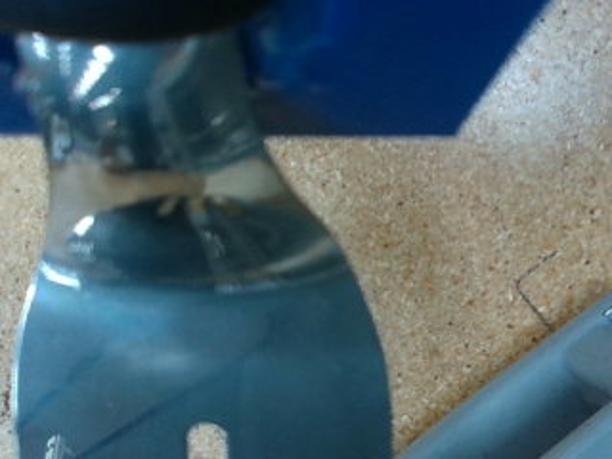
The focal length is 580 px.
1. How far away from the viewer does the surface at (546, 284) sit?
~17.1 cm.
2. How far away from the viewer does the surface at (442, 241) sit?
~17.5 cm.
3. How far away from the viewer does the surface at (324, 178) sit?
~18.0 cm.
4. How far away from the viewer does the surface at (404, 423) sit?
~17.4 cm.
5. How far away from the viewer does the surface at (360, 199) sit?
~17.8 cm.
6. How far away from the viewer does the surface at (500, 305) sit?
~17.2 cm.
